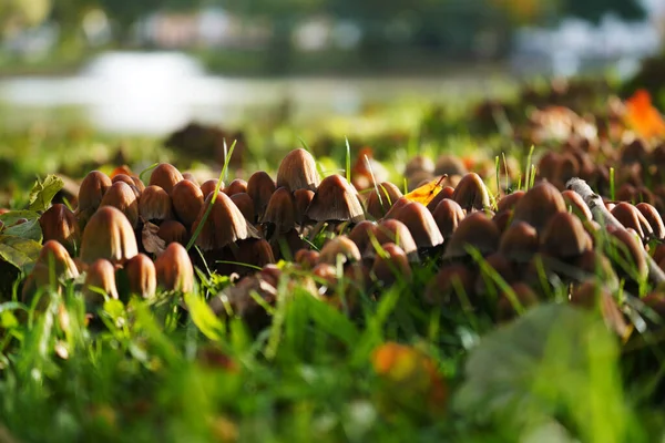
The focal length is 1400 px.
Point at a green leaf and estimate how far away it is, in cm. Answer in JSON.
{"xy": [204, 317], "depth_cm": 55.6}
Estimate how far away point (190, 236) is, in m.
0.641
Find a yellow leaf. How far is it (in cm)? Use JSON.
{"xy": [426, 192], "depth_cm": 68.0}
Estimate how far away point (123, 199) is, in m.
0.631
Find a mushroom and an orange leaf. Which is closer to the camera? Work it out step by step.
Mushroom: at (109, 237), depth ~ 59.9 cm
Orange leaf: at (410, 372), depth ~ 49.7 cm
Depths: 49.7 < 59.9
Closer to the camera: orange leaf
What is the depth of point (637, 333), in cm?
55.1
